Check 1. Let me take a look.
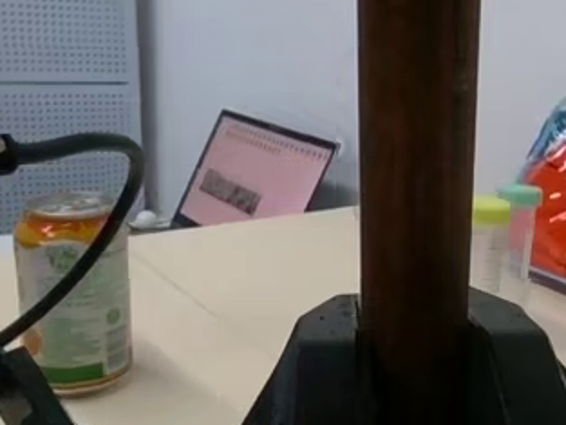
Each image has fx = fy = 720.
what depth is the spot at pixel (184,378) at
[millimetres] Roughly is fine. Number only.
458
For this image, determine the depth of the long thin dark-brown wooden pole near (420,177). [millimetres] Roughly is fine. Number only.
75
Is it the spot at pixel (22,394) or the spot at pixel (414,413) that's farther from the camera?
spot at pixel (22,394)
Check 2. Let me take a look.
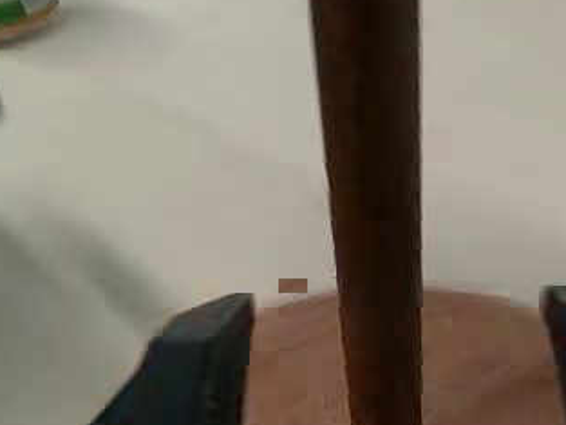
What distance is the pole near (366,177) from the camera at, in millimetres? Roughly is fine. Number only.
81
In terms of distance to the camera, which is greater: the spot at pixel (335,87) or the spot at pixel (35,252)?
spot at pixel (35,252)
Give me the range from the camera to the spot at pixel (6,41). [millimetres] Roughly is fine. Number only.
395
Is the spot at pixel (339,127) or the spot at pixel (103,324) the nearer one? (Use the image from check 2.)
spot at pixel (339,127)
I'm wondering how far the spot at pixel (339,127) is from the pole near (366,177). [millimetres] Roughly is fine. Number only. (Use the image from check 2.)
7
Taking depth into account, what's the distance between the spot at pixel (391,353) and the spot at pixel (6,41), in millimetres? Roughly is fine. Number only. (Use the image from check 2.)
358
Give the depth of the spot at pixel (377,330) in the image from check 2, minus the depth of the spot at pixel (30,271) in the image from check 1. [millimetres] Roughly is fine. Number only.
-311
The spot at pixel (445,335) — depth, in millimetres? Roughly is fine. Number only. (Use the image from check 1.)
78
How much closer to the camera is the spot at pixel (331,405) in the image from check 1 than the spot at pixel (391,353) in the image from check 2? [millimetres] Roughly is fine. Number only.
27
